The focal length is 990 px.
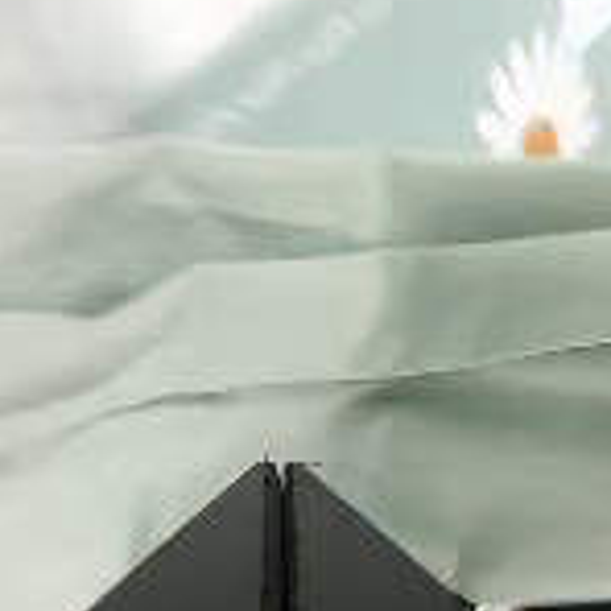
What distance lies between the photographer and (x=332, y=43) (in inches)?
14.68

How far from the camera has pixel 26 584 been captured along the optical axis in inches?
12.46

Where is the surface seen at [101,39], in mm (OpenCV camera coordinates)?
(-61, -79, 299)

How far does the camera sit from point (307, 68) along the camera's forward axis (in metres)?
0.366

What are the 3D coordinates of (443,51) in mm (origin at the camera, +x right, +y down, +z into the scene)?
(58, -107, 422)

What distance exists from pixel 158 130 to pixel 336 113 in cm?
8.6

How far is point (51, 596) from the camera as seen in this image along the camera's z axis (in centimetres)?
32.4

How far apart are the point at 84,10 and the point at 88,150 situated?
0.041m

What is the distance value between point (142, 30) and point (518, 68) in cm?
21.7

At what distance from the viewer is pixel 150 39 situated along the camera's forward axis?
1.022 ft

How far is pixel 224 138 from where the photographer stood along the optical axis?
344 mm

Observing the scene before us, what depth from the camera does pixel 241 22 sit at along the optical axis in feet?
1.108

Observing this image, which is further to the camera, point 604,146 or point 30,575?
point 604,146

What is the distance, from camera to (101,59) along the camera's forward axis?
300 mm

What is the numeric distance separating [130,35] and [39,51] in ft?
0.107

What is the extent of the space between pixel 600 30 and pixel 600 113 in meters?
0.043

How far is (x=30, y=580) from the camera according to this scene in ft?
1.041

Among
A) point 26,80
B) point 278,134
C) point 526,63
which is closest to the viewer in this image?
point 26,80

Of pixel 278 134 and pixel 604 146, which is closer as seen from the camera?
pixel 278 134

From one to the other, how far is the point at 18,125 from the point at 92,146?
0.026m

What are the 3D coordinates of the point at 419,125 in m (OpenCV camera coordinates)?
(0.047, -0.075, 0.419)

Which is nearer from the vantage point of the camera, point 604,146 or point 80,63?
point 80,63

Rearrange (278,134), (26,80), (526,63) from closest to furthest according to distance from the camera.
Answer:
(26,80)
(278,134)
(526,63)
